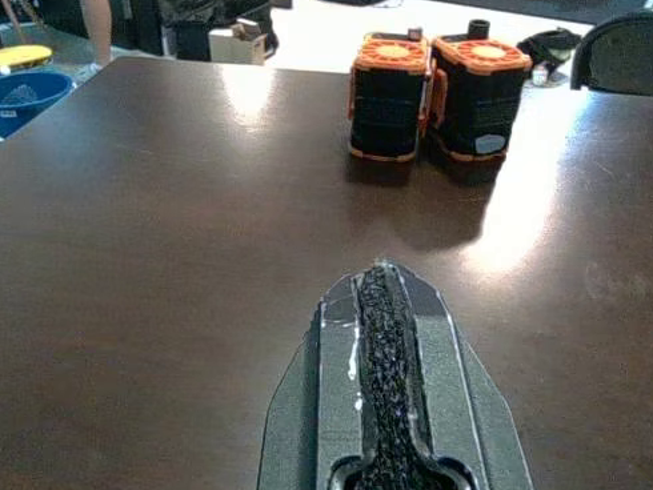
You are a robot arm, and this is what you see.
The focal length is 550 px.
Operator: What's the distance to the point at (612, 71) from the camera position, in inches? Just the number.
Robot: 35.0
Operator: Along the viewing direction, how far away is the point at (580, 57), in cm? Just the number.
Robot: 92.5
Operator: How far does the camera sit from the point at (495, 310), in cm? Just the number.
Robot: 30.5
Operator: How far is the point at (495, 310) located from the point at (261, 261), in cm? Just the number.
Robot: 13.8
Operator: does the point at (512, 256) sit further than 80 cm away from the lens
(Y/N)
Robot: N
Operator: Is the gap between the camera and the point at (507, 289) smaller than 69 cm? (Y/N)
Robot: Y
